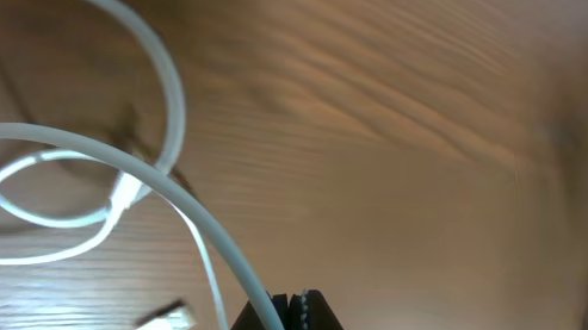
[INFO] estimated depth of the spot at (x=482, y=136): 13.0 in.
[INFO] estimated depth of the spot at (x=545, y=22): 14.4 in.
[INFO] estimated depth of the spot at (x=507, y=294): 15.0 in.
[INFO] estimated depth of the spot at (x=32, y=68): 6.1 in.
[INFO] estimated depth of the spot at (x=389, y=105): 10.5 in.
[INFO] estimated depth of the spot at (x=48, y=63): 6.3 in.
